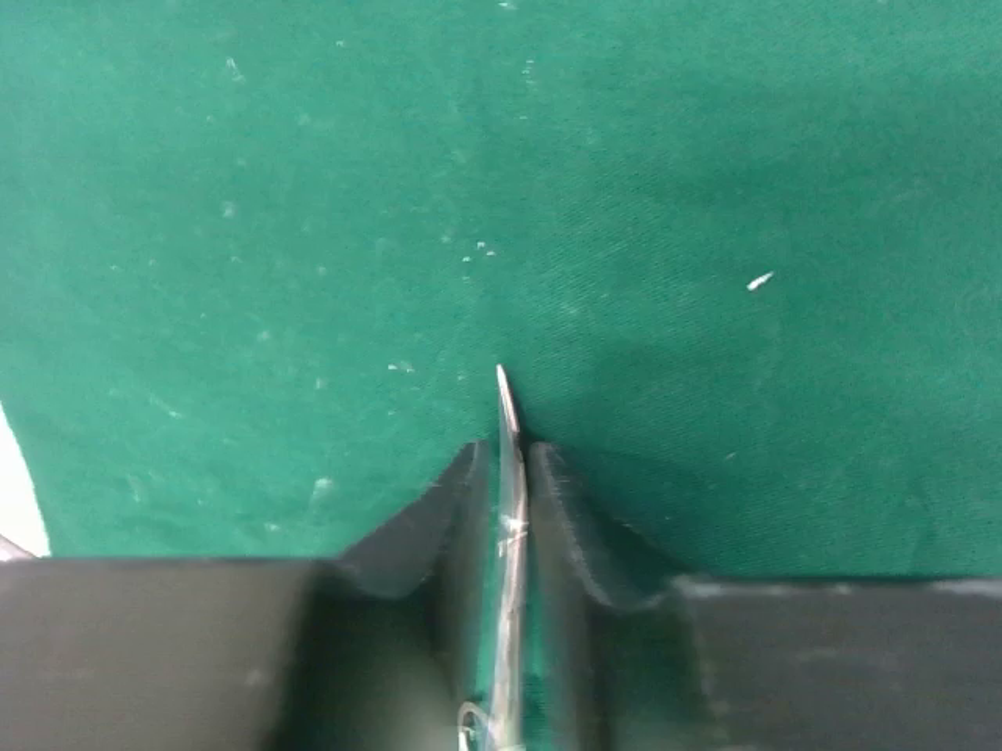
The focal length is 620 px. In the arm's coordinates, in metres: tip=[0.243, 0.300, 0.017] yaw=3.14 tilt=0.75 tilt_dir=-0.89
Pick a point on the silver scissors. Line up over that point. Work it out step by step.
Silver scissors: at (504, 471)
Where the gripper would land: (507, 459)
Gap right in the picture ≈ -0.001 m
Gap up in the picture ≈ -0.002 m
Picture right, in the arm's axes = (cos(yaw), sin(yaw)) = (cos(3.14), sin(3.14)) = (-1.000, 0.002)
Picture up, in the arm's axes = (-sin(yaw), cos(yaw)) = (-0.002, -1.000)
Move = gap right × picture right + gap up × picture up = -0.001 × (-1.000, 0.002) + (-0.002) × (-0.002, -1.000) = (0.001, 0.002) m
Goal = tip + move = (0.243, 0.300) + (0.001, 0.002) = (0.244, 0.302) m
Length of the move = √(0.001² + 0.002²) = 0.002 m
Lined up already (within 0.02 m)? 0.002 < 0.02, so yes
